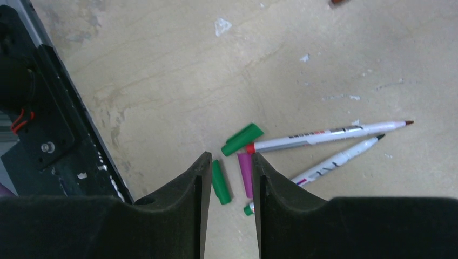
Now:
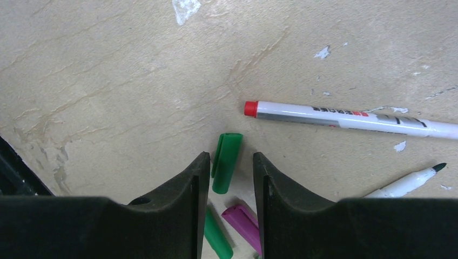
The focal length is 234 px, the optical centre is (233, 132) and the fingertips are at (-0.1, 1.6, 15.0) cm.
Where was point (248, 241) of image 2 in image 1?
[244, 189]
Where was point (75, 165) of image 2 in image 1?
[128, 125]
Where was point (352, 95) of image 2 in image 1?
[323, 86]
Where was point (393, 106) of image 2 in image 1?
[350, 94]
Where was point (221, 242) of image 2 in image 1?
[224, 188]
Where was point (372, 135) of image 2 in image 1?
[336, 115]
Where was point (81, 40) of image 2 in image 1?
[153, 42]
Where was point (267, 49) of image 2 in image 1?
[269, 54]
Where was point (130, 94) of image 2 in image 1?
[177, 77]
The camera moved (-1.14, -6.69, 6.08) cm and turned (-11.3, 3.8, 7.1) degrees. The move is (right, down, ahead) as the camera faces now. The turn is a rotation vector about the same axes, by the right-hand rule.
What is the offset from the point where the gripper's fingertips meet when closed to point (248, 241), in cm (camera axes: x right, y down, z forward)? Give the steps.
Same point in image 1: (244, 189)
Lens distortion: small
Without the rotation = (244, 189) rotated by (11.3, -3.8, -7.1) degrees = (232, 141)
Shift in y = 141 - 241 = -100 px
Pixels from centre = 141 - 132 = 9 px
Depth = (focal length * move down - pixels from centre * move ahead) / shift = (234 * (-6.69) - 9 * 6.08) / (-100) = (-1565.46 - 54.72) / (-100) = -1620.18 / (-100) = 16.2 cm
Right of the camera = (x - centre x) * depth / focal length = (248 - 233) * 16.2 / 234 = 1.0 cm
Down from the camera = (y - centre y) * depth / focal length = (241 - 132) * 16.2 / 234 = 7.5 cm
From the fingertips = (right, down, depth) - fingertips = (1.0, 7.5, 16.2) - (-0.1, 1.6, 15.0) = (1.1, 5.9, 1.2) cm
Would closing now pinch that exact spot? no
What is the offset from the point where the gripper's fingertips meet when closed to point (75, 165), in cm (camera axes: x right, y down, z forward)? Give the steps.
Same point in image 1: (128, 125)
Lens distortion: small
Without the rotation = (128, 125) rotated by (11.3, -3.8, -7.1) degrees = (103, 92)
Shift in y = 92 - 165 = -73 px
Pixels from centre = 92 - 132 = -40 px
Depth = (focal length * move down - pixels from centre * move ahead) / shift = (234 * (-6.69) - (-40) * 6.08) / (-73) = (-1565.46 - (-243.2)) / (-73) = -1322.26 / (-73) = 18.1 cm
Right of the camera = (x - centre x) * depth / focal length = (75 - 233) * 18.1 / 234 = -12.2 cm
Down from the camera = (y - centre y) * depth / focal length = (165 - 132) * 18.1 / 234 = 2.6 cm
From the fingertips = (right, down, depth) - fingertips = (-12.2, 2.6, 18.1) - (-0.1, 1.6, 15.0) = (-12.1, 1.0, 3.1) cm
Would closing now pinch that exact spot? no
